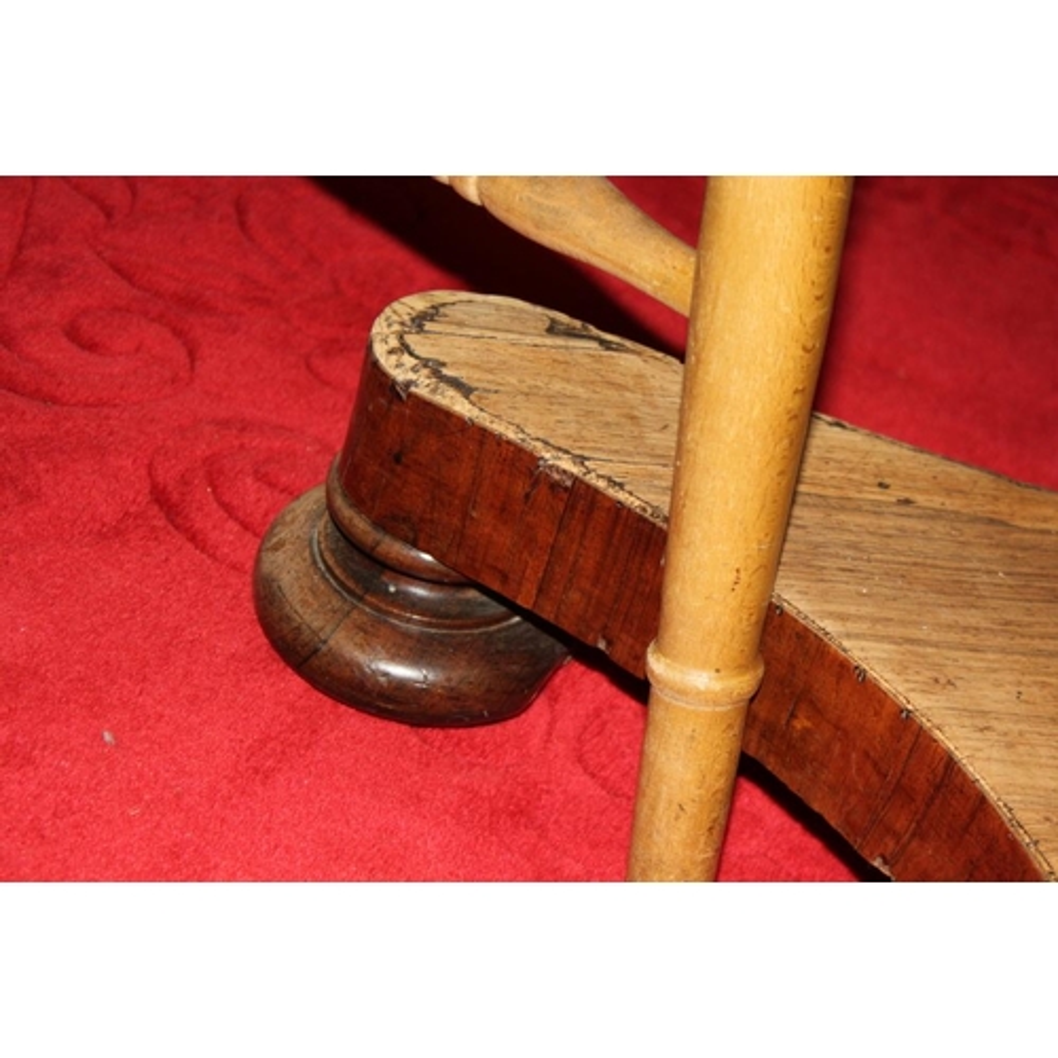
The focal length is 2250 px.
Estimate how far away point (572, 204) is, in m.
0.658
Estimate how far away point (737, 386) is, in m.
0.546
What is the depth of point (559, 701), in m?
0.802
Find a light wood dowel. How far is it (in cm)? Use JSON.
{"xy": [731, 496], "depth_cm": 56.6}
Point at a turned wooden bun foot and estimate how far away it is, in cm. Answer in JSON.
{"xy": [392, 623], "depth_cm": 77.6}
